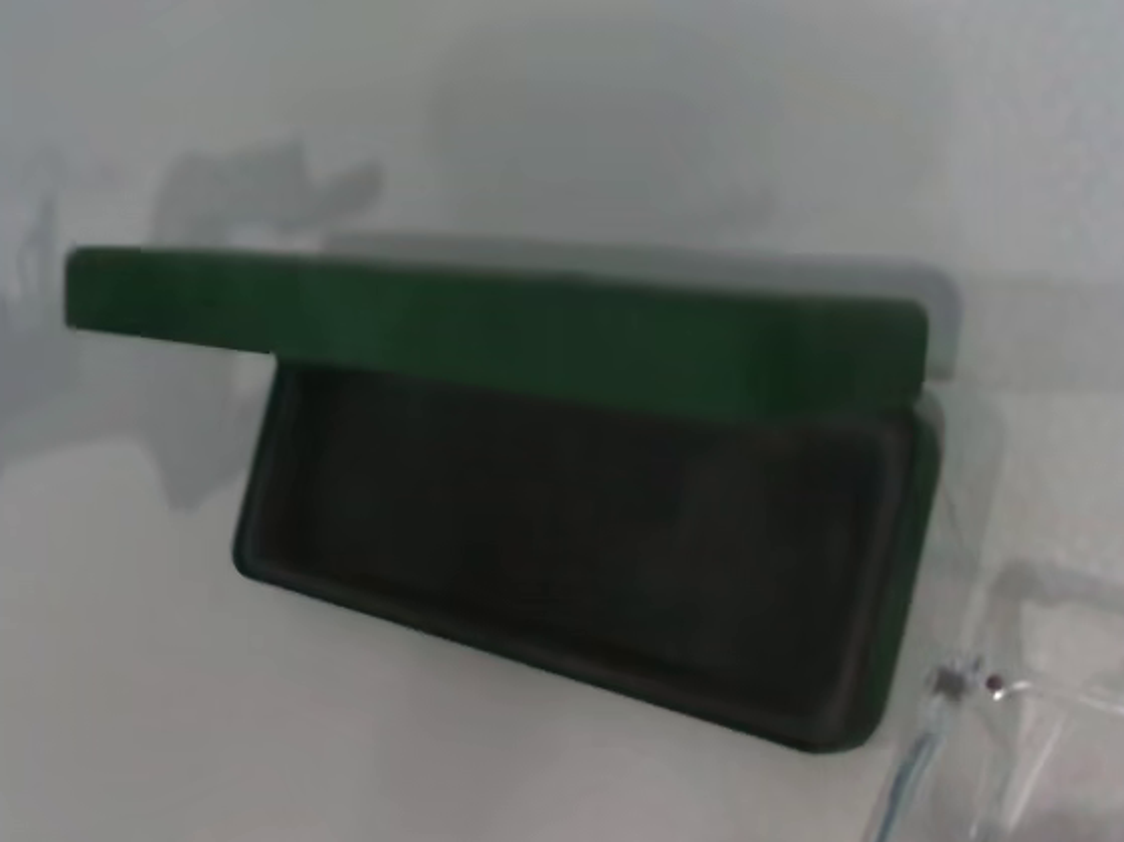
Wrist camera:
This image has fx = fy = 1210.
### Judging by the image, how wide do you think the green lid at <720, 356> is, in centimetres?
1.8 cm

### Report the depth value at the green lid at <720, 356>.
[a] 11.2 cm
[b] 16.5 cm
b

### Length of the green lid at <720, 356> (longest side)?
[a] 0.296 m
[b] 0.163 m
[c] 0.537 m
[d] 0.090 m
b

